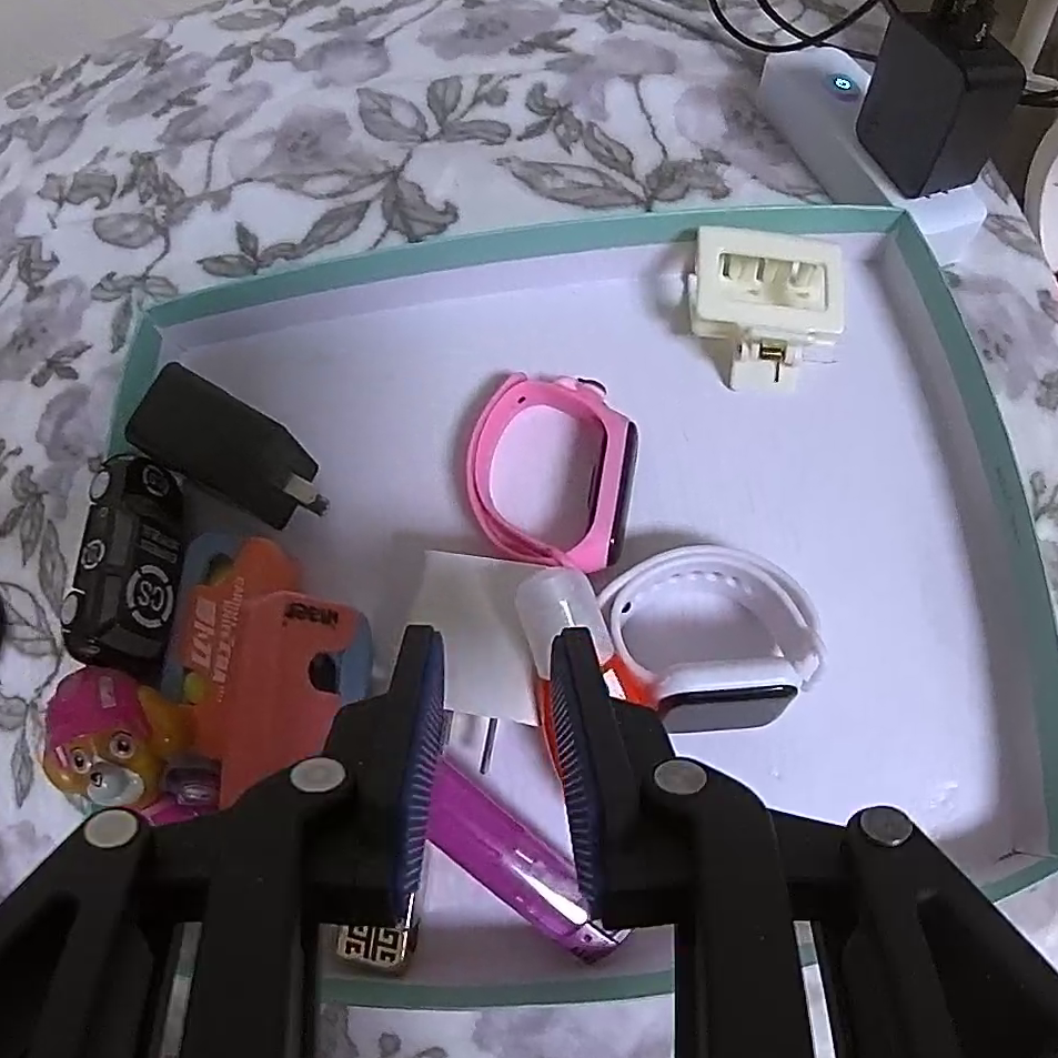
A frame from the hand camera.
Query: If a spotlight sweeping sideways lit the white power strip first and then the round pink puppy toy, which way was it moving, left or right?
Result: left
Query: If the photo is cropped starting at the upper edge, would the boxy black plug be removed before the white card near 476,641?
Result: yes
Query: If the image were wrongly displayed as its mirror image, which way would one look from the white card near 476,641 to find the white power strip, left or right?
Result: left
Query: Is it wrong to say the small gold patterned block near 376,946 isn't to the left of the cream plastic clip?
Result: yes
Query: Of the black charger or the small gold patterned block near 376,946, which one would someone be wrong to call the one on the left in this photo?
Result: the black charger
